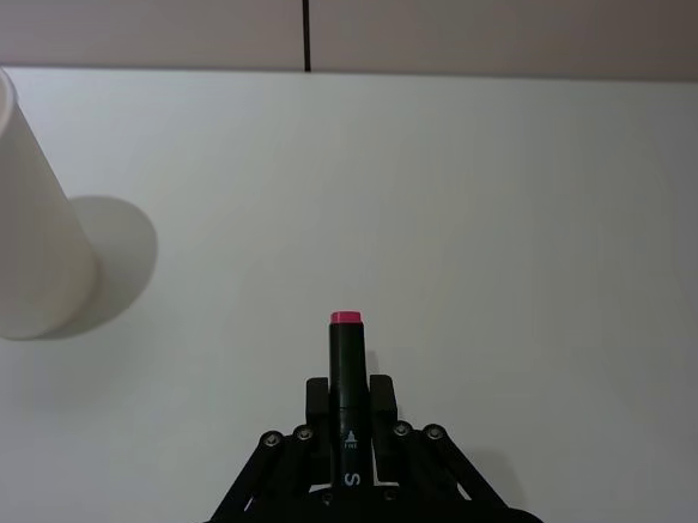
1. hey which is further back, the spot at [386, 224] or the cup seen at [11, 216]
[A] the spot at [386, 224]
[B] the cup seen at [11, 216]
[A] the spot at [386, 224]
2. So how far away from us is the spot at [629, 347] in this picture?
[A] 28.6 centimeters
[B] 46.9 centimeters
[A] 28.6 centimeters
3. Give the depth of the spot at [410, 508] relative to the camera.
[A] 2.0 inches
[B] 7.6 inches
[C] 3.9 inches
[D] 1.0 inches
[C] 3.9 inches
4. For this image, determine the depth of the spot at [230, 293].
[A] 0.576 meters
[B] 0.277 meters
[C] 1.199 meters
[B] 0.277 meters
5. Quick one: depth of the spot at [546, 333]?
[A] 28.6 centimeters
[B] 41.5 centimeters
[A] 28.6 centimeters
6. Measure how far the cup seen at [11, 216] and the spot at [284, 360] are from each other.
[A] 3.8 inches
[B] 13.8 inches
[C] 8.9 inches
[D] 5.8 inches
[D] 5.8 inches
